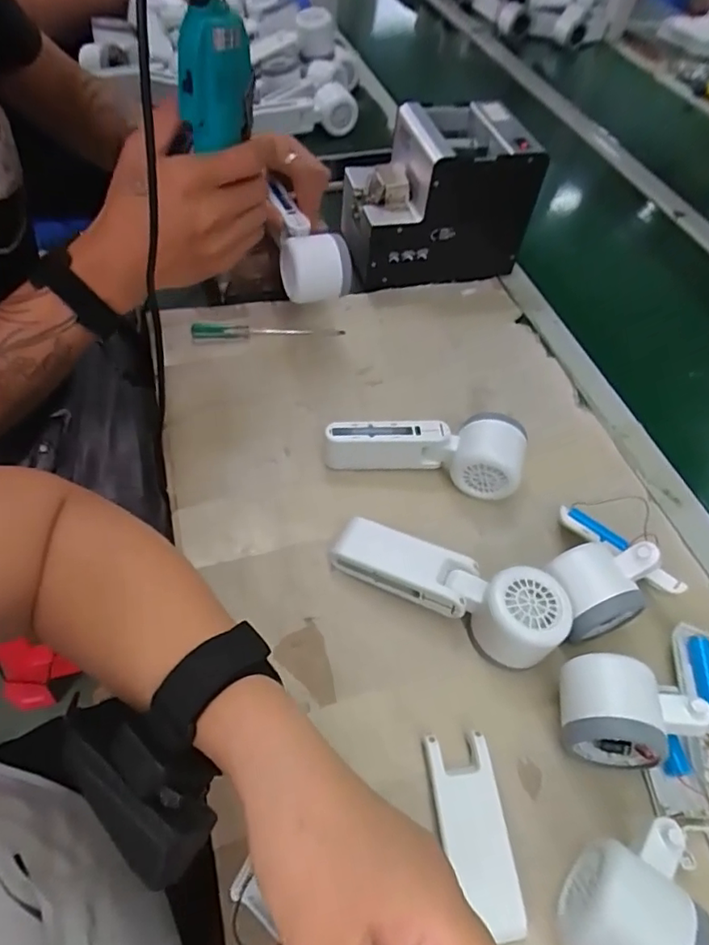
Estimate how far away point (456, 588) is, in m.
0.372
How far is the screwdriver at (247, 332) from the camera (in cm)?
56.6
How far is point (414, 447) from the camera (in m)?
0.443
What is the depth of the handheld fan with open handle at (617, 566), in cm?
41.5
